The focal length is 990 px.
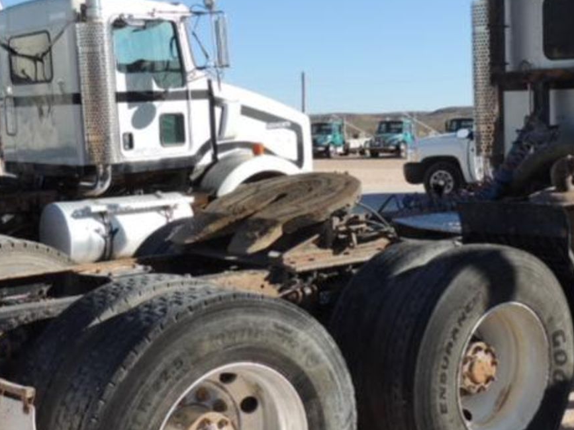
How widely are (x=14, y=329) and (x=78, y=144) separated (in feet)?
19.5

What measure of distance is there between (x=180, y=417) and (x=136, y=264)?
5.94 ft

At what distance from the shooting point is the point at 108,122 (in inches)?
364

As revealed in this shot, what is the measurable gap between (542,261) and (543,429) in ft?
3.45

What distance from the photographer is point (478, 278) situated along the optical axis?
4.39m

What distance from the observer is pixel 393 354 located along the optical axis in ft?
13.8

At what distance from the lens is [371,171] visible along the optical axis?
30.4 m

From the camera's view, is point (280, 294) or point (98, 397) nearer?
point (98, 397)

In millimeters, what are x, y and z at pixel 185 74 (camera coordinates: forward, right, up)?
(9778, -986, 1373)

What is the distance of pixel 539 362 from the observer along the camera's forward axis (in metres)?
4.70

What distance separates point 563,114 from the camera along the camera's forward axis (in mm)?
7223

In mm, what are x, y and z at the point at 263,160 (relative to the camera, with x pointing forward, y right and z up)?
(10207, -230, 559)

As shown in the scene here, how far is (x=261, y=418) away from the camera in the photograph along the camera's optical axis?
380 cm

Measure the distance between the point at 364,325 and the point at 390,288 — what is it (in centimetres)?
21

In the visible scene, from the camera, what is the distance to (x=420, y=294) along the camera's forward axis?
4285 mm

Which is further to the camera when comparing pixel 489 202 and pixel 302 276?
pixel 489 202

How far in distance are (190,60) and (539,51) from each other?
3751mm

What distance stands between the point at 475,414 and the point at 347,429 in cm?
105

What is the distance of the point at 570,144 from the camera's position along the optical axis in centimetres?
610

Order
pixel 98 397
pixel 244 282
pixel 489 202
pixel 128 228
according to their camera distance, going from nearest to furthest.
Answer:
pixel 98 397 → pixel 244 282 → pixel 489 202 → pixel 128 228

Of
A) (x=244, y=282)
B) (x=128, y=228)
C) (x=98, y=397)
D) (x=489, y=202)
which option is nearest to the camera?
(x=98, y=397)

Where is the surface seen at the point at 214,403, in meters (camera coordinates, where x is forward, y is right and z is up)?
(3.71, -0.26, -0.70)

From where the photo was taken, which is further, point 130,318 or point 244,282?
point 244,282
